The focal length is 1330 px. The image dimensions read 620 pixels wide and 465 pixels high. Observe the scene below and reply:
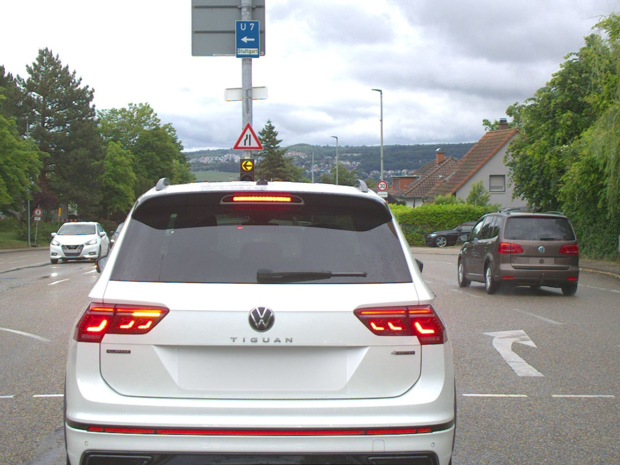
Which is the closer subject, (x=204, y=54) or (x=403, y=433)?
(x=403, y=433)

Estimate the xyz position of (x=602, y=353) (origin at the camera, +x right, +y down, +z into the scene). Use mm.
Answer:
(3260, 1335, 14829)

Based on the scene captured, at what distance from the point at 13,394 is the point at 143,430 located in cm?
587

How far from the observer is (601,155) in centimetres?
4063

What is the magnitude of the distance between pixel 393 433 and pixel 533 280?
19143 mm

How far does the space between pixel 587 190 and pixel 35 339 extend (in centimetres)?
3044

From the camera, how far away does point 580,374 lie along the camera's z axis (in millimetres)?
12884

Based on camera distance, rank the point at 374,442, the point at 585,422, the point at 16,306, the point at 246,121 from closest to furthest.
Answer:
the point at 374,442 → the point at 585,422 → the point at 16,306 → the point at 246,121

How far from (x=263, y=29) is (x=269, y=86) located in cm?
155

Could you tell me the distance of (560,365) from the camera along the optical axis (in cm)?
1362

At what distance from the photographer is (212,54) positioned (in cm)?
3586

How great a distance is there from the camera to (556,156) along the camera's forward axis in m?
47.8

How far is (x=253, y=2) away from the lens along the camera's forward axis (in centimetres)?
3548

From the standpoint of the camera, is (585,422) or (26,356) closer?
(585,422)

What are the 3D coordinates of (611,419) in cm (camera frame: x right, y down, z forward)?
(229, 141, 1013)

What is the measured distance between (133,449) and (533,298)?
19.6m

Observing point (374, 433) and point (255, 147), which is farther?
point (255, 147)

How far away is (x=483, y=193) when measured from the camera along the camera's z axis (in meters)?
76.4

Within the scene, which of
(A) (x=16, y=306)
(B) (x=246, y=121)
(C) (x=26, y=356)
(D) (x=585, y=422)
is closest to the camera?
(D) (x=585, y=422)

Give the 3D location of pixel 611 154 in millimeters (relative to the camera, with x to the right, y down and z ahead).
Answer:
(7962, -2045, 35147)

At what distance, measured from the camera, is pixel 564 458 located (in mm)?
8404

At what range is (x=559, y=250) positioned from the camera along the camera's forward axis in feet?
80.6

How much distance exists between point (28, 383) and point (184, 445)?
6.68 m
